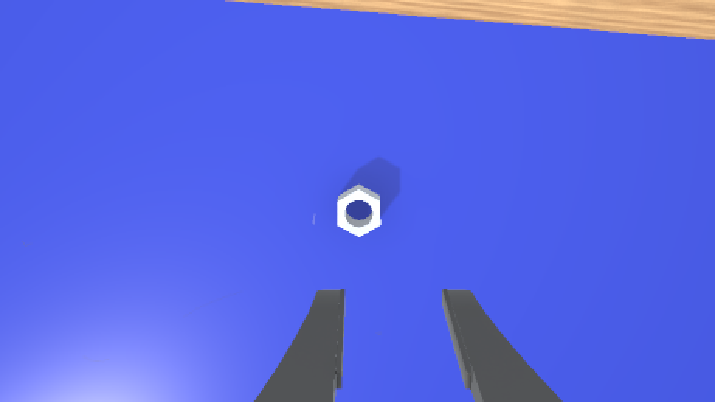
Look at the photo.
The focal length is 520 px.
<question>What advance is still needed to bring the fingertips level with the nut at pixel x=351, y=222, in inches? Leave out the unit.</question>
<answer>3.3</answer>
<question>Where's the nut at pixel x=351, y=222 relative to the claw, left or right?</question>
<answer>left</answer>
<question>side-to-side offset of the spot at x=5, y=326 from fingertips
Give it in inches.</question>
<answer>left 7.3</answer>
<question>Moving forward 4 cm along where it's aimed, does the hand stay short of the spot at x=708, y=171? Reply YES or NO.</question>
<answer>YES</answer>
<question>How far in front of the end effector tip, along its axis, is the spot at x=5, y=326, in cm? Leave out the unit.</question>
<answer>8.9</answer>
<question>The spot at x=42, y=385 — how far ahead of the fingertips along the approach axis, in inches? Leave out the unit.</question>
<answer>3.3</answer>
